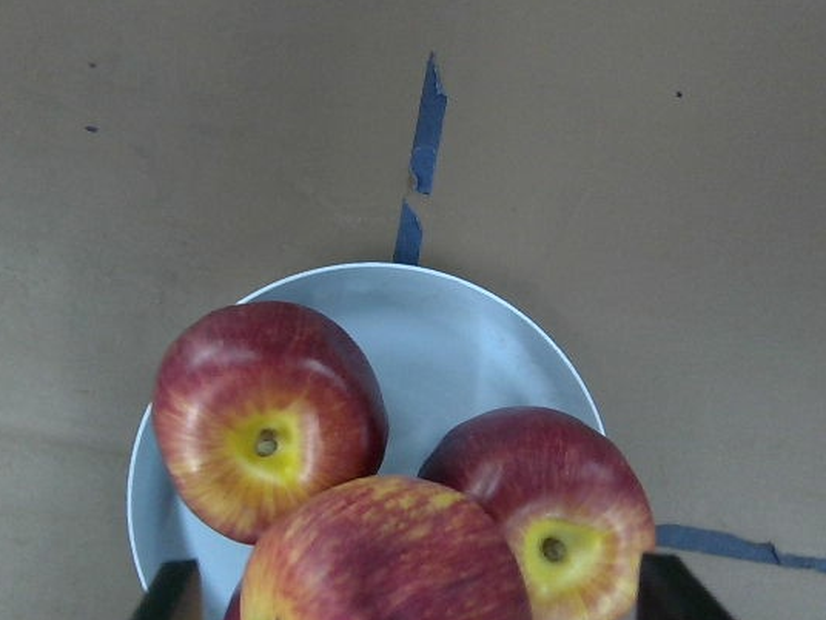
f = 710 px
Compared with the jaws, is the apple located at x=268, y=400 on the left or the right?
left
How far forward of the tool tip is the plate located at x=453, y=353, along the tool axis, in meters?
0.119m
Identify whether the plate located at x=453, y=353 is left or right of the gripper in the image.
right
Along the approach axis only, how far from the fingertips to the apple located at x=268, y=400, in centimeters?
5.3cm
